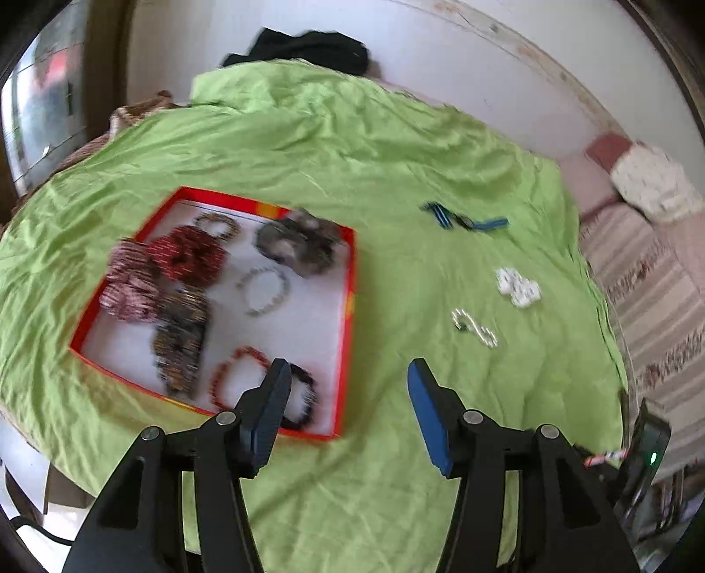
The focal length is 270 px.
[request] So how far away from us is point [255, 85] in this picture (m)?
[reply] Approximately 0.476 m.
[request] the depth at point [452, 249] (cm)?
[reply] Approximately 45.8 cm.
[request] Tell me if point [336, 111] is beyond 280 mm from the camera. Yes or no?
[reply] Yes.
